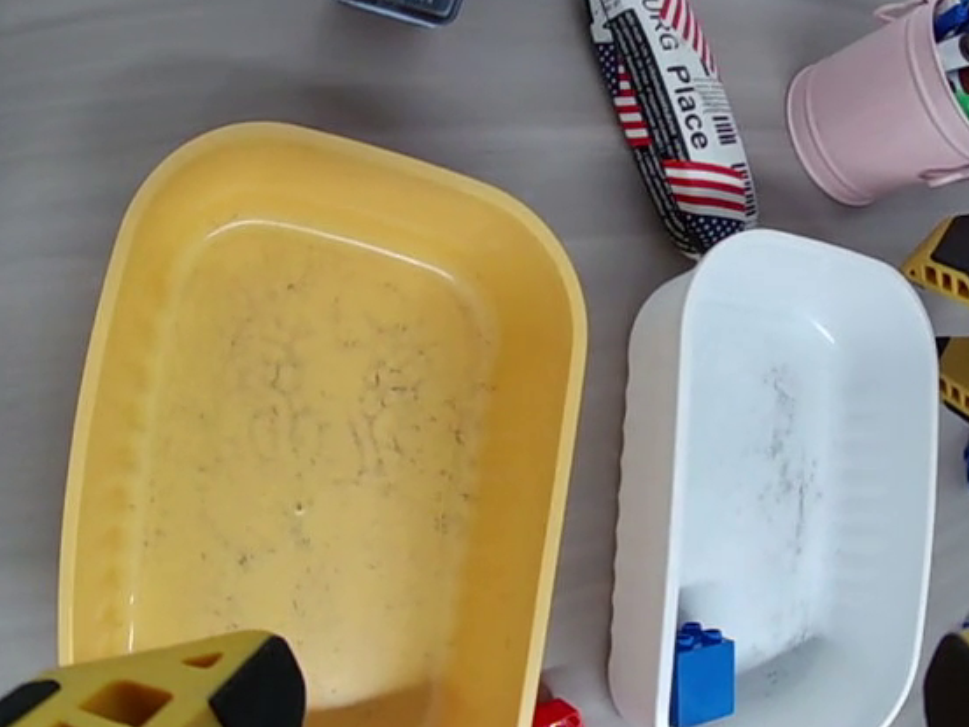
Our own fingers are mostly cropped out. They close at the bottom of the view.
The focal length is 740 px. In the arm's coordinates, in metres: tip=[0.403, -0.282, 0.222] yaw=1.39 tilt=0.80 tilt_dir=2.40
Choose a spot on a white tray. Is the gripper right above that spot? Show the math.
White tray: pixel (901, 349)
Going straight down, the gripper lands at: (336, 543)
Error right in the image ≈ 0.264 m
Error up in the image ≈ 0.089 m
Image right, in the arm's axes = (cos(yaw), sin(yaw)) = (cos(1.39), sin(1.39)) = (0.180, 0.984)
Image up, in the arm's axes = (-sin(yaw), cos(yaw)) = (-0.984, 0.180)
Move = error right × image right + error up × image up = 0.264 × (0.180, 0.984) + 0.089 × (-0.984, 0.180) = (-0.040, 0.276) m
New position = tip + move = (0.403, -0.282) + (-0.040, 0.276) = (0.363, -0.006) m
Distance to move = √((-0.040)² + 0.276²) = 0.279 m
Lined up (within 0.02 m)? 0.279 ≥ 0.02, so no
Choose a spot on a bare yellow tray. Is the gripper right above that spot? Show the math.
Bare yellow tray: pixel (542, 279)
Going straight down, the gripper lands at: (336, 543)
Error right in the image ≈ 0.061 m
Error up in the image ≈ 0.099 m
Image right, in the arm's axes = (cos(yaw), sin(yaw)) = (cos(1.39), sin(1.39)) = (0.180, 0.984)
Image up, in the arm's axes = (-sin(yaw), cos(yaw)) = (-0.984, 0.180)
Move = error right × image right + error up × image up = 0.061 × (0.180, 0.984) + 0.099 × (-0.984, 0.180) = (-0.086, 0.078) m
New position = tip + move = (0.403, -0.282) + (-0.086, 0.078) = (0.317, -0.204) m
Distance to move = √((-0.086)² + 0.078²) = 0.116 m
Lined up (within 0.02 m)? 0.116 ≥ 0.02, so no
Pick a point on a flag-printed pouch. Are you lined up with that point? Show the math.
Flag-printed pouch: pixel (673, 104)
Going straight down, the gripper lands at: (336, 543)
Error right in the image ≈ 0.132 m
Error up in the image ≈ 0.194 m
Image right, in the arm's axes = (cos(yaw), sin(yaw)) = (cos(1.39), sin(1.39)) = (0.180, 0.984)
Image up, in the arm's axes = (-sin(yaw), cos(yaw)) = (-0.984, 0.180)
Move = error right × image right + error up × image up = 0.132 × (0.180, 0.984) + 0.194 × (-0.984, 0.180) = (-0.167, 0.165) m
New position = tip + move = (0.403, -0.282) + (-0.167, 0.165) = (0.236, -0.117) m
Distance to move = √((-0.167)² + 0.165²) = 0.235 m
Lined up (within 0.02 m)? 0.235 ≥ 0.02, so no
